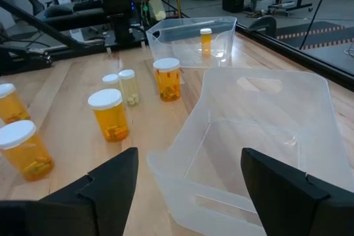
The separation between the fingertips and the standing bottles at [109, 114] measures 0.20 m.
